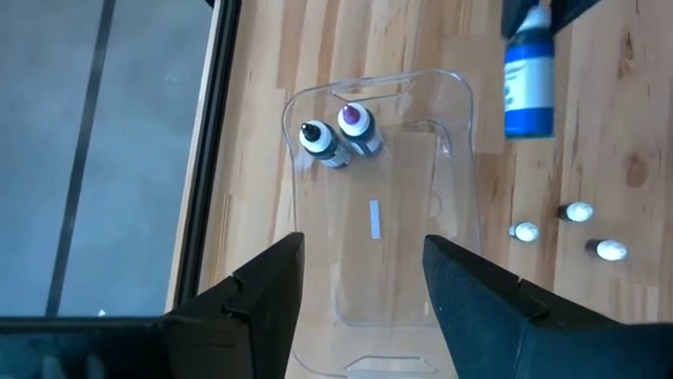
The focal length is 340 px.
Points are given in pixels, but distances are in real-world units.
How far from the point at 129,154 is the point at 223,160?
1403 millimetres

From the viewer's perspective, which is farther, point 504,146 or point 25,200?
point 25,200

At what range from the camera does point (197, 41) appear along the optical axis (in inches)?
61.54

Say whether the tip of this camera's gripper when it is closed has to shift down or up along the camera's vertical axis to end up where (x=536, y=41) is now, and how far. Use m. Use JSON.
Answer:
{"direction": "up", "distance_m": 0.131}

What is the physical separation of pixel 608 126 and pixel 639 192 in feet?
0.23

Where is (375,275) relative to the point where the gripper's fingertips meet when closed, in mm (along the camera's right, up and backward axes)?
(32, -74, -276)

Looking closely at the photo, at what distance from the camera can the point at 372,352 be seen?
0.38 meters

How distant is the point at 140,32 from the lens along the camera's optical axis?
165.7cm

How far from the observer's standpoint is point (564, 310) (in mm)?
62

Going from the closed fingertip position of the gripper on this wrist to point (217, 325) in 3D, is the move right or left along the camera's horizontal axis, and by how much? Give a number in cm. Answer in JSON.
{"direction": "left", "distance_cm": 2.6}

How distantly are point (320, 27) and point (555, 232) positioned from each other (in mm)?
368

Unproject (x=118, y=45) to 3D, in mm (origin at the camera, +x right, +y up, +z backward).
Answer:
(-1101, 735, -1681)

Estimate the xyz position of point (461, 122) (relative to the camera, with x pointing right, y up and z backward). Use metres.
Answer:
(0.138, 0.079, -0.383)

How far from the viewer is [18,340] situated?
0.112ft

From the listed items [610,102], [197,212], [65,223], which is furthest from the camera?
[65,223]

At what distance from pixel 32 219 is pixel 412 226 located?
6.777ft

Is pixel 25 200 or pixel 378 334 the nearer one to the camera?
pixel 378 334

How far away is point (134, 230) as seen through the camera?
4.990 feet

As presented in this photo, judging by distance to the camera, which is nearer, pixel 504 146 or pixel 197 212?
pixel 504 146

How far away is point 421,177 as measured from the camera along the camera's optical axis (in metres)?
0.39

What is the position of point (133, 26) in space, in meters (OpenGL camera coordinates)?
(-1.022, 0.826, -1.673)

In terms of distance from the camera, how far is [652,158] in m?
0.33

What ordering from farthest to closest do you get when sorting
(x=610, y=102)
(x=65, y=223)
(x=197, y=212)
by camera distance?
(x=65, y=223) → (x=197, y=212) → (x=610, y=102)

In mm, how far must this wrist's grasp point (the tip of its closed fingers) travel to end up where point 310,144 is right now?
230

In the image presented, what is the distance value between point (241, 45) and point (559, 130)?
1.343ft

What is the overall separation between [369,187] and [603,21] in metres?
0.30

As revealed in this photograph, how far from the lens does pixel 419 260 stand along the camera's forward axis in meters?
0.38
